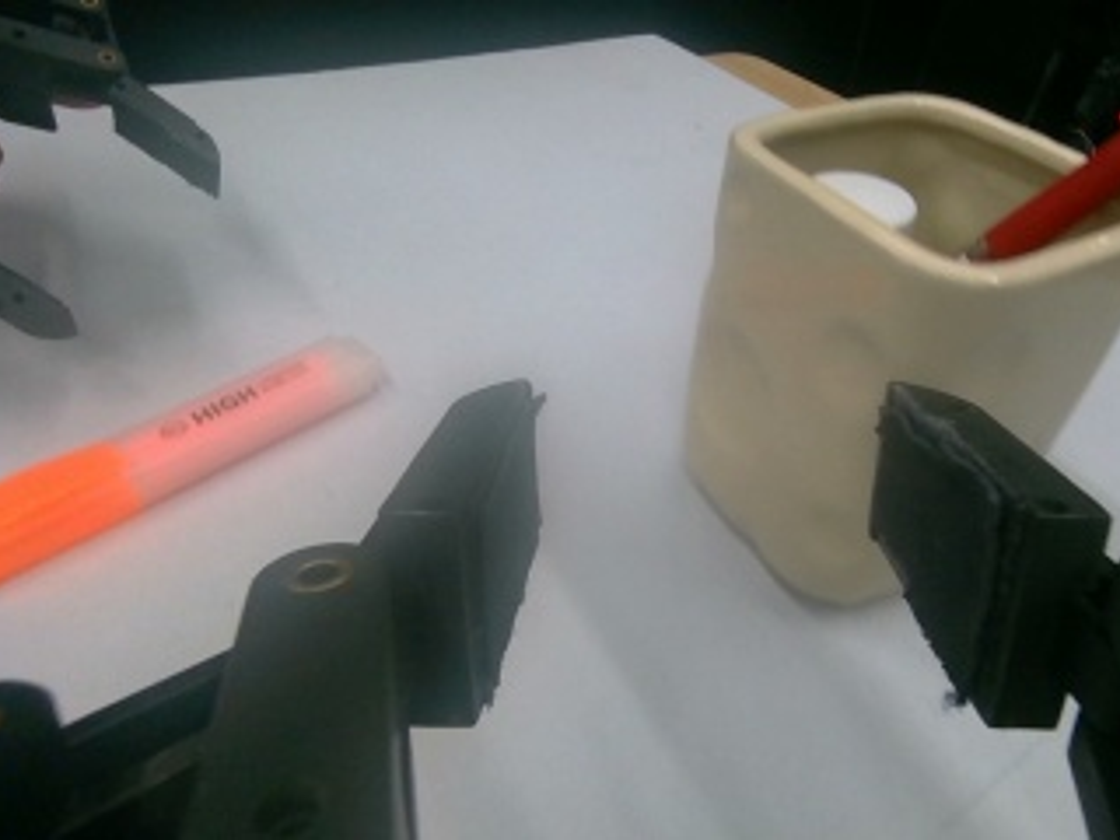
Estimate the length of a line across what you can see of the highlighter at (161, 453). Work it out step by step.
True size ≈ 2.1 cm
Endpoints: (148, 425), (179, 488)
Size in pixels = √((179 - 148)² + (488 - 425)²) = 70 px
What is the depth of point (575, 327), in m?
0.30
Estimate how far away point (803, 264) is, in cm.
15.8
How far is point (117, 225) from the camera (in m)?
0.32
